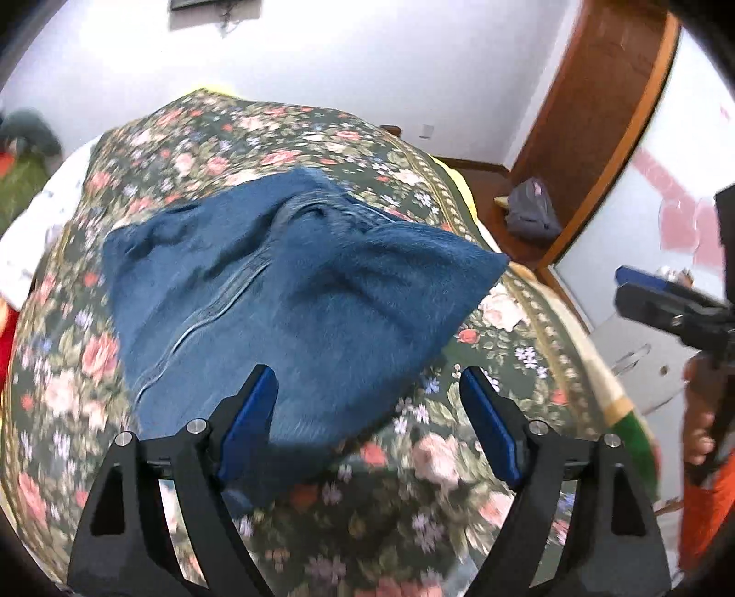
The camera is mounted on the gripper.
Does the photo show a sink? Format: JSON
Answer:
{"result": false}
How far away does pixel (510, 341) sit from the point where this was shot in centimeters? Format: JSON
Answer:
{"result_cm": 27}
